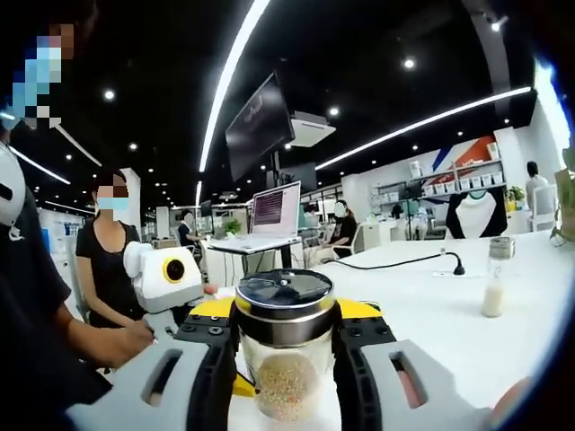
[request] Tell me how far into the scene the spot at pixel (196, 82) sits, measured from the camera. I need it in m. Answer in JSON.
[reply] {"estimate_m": 1.86}
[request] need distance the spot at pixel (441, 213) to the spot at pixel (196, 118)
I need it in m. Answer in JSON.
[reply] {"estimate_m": 5.22}
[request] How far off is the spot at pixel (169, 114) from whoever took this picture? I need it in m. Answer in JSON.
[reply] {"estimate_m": 2.39}
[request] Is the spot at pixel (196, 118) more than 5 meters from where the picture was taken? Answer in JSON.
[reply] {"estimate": false}
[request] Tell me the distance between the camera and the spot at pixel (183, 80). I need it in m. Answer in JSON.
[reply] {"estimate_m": 1.76}
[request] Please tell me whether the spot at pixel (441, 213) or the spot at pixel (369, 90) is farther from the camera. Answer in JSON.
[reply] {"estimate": "spot at pixel (441, 213)"}
